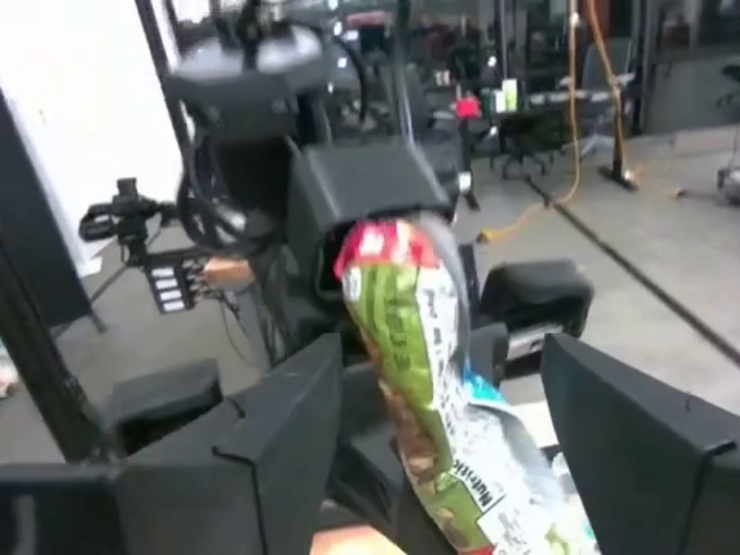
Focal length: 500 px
the granola bar at (417, 355) distance along gripper axis ... 0.01 m
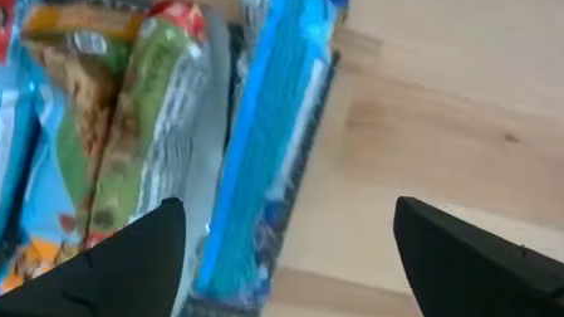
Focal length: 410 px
the blue bar at (276, 115) distance along gripper axis ... 0.04 m
